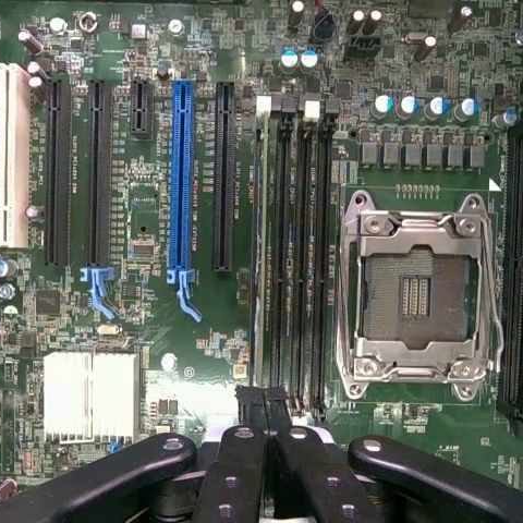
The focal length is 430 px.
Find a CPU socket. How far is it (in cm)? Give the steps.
Location: (417, 320)
Opposite edges: (418, 382), (422, 213)
Size in pixels = √((422 − 418)² + (382 − 213)²) = 169 px
True size ≈ 8.3 cm
Depth = focal length × true size / size in pixels = 430 × 8.3 / 169 = 21.1 cm
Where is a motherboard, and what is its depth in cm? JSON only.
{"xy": [324, 201], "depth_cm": 21.1}
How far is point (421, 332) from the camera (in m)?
0.210
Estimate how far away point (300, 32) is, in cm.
21.1
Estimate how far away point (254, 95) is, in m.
0.211
